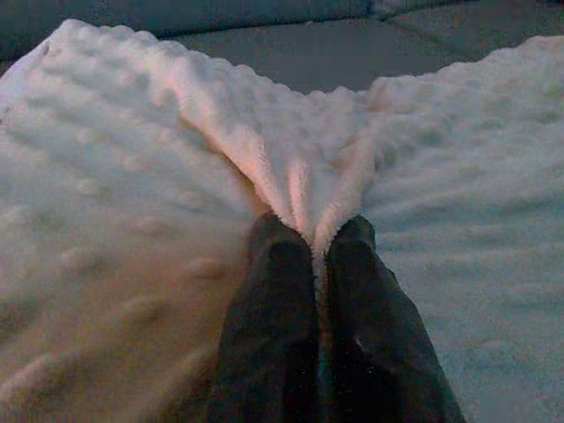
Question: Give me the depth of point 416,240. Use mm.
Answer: 106 millimeters.

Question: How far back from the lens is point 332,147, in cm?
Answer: 13.3 centimeters.

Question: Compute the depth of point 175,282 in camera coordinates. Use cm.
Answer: 8.3 centimeters.

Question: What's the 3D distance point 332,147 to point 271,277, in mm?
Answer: 79 millimeters.

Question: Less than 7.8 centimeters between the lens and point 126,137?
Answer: No.

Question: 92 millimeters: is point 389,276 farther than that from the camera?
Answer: No.

